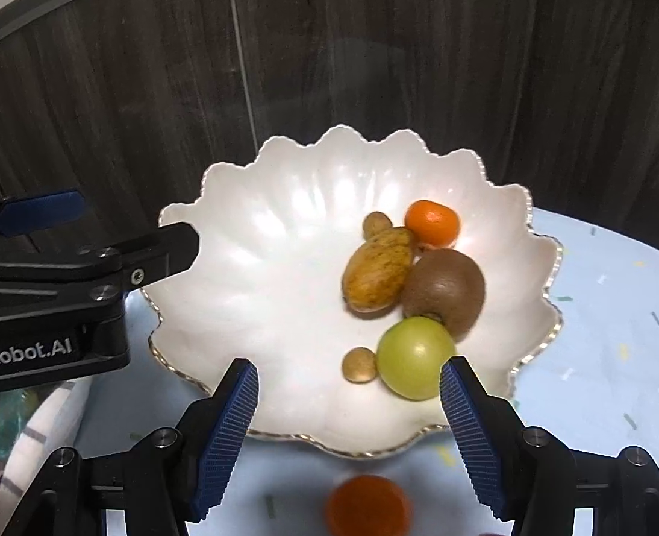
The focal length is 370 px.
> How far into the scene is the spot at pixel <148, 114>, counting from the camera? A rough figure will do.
40 cm
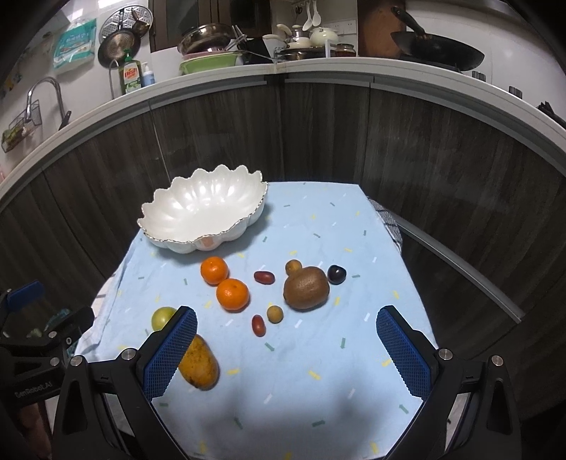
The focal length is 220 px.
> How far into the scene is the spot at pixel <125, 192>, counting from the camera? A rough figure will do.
53 cm
